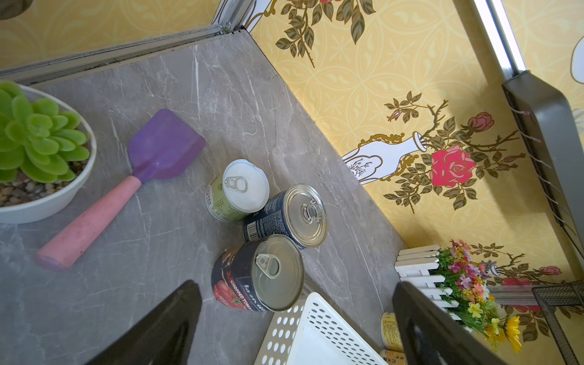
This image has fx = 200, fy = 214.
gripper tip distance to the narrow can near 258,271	5 inches
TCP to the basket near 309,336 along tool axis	5 inches
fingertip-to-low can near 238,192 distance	8 inches
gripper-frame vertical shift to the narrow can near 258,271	4 inches down
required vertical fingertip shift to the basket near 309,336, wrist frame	11 inches down
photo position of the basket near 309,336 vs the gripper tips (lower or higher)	lower
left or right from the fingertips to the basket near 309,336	right
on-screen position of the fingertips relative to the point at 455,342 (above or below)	above
